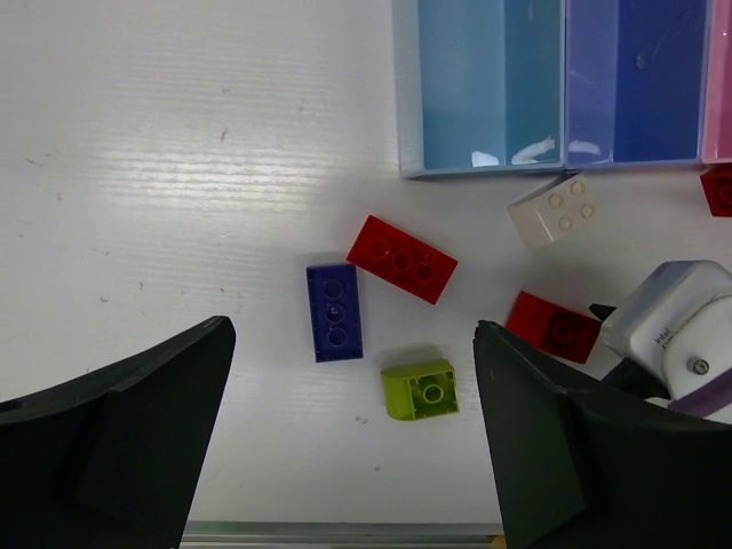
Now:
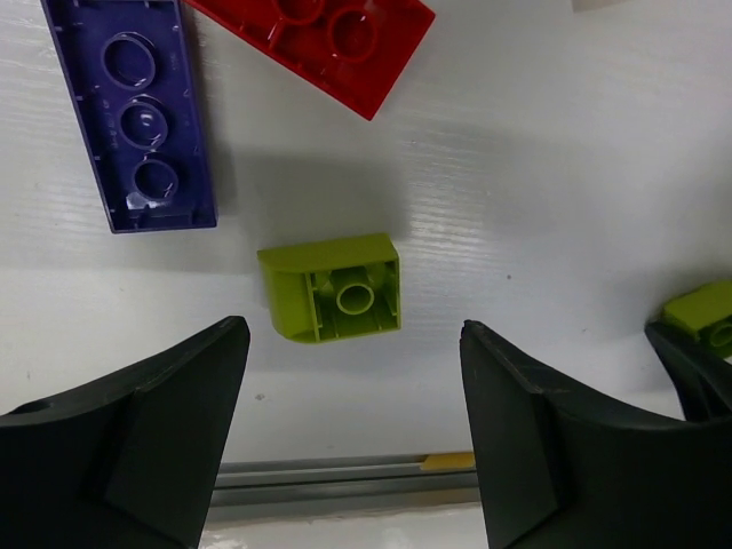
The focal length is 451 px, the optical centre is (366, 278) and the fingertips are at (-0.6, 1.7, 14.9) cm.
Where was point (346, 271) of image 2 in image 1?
[427, 378]
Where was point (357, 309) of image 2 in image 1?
[434, 400]
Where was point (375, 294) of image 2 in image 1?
[443, 391]
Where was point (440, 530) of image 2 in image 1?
out of view
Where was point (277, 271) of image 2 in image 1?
[391, 380]
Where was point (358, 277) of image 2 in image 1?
[433, 382]
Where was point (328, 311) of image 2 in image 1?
[419, 402]
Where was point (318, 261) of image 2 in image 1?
[412, 373]
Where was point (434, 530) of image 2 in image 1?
out of view
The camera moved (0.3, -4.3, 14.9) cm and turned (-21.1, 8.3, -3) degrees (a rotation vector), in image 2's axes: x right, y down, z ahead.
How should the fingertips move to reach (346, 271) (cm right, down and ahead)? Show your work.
In image 1: (427, 378)
Lens distortion: small
With the camera's turn undone = (427, 378) rotated by (21.1, -8.3, 3) degrees = (359, 211)
Disparity in y = 211 - 271 = -60 px
Pixels from centre = 211 - 278 = -67 px
Depth = (focal length * move down - pixels from centre * move ahead) / disparity = (451 * (-4.3) - (-67) * 14.9) / (-60) = (-1939.3 - (-998.3)) / (-60) = -941 / (-60) = 15.7 cm
Right of the camera = (x - centre x) * depth / focal length = (346 - 366) * 15.7 / 451 = -0.7 cm
Down from the camera = (y - centre y) * depth / focal length = (271 - 278) * 15.7 / 451 = -0.2 cm
From the fingertips = (right, down, depth) - fingertips = (-0.7, -0.2, 15.7) - (-0.6, 1.7, 14.9) = (-0.1, -1.9, 0.8) cm
Would closing now pinch that exact spot? no
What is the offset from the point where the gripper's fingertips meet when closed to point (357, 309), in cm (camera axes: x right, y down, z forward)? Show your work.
In image 1: (434, 400)
Lens distortion: small
With the camera's turn undone = (434, 400) rotated by (21.1, -8.3, 3) degrees = (365, 232)
Disparity in y = 232 - 309 = -77 px
Pixels from centre = 232 - 278 = -46 px
Depth = (focal length * move down - pixels from centre * move ahead) / disparity = (451 * (-4.3) - (-46) * 14.9) / (-77) = (-1939.3 - (-685.4)) / (-77) = -1253.9 / (-77) = 16.3 cm
Right of the camera = (x - centre x) * depth / focal length = (357 - 366) * 16.3 / 451 = -0.3 cm
Down from the camera = (y - centre y) * depth / focal length = (309 - 278) * 16.3 / 451 = 1.1 cm
From the fingertips = (right, down, depth) - fingertips = (-0.3, 1.1, 16.3) - (-0.6, 1.7, 14.9) = (0.3, -0.6, 1.4) cm
Would closing now pinch that exact spot? maybe
